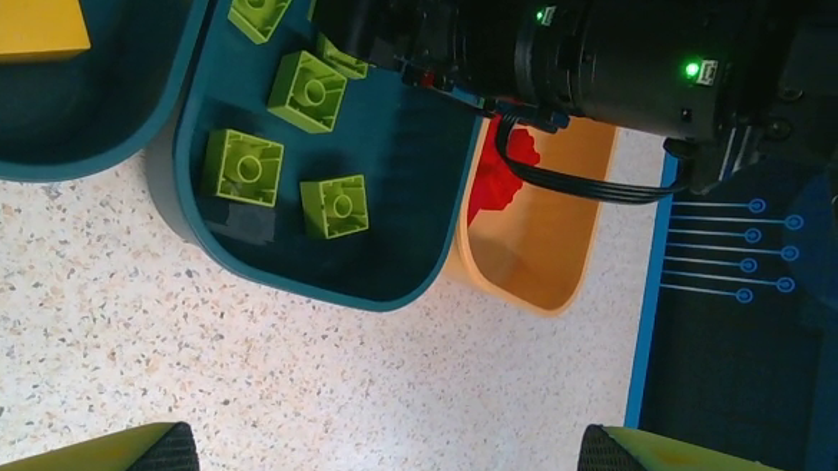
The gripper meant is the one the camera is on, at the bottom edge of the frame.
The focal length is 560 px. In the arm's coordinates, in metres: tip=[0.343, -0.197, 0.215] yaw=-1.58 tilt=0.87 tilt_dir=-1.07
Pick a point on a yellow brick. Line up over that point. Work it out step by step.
Yellow brick: at (10, 6)
Where the gripper would land: (50, 299)
Error right in the image ~ -0.016 m
Error up in the image ~ 0.110 m
Image right, in the arm's axes = (cos(yaw), sin(yaw)) = (cos(-1.58), sin(-1.58)) = (-0.009, -1.000)
Image up, in the arm's axes = (-sin(yaw), cos(yaw)) = (1.000, -0.009)
Move = error right * image right + error up * image up = -0.016 * (-0.009, -1.000) + 0.110 * (1.000, -0.009) = (0.110, 0.015) m
New position = tip + move = (0.343, -0.197) + (0.110, 0.015) = (0.453, -0.182) m
Distance to move = sqrt(0.110**2 + 0.015**2) = 0.111 m
Lined up before the move (within 0.02 m)? 0.111 >= 0.02, so no
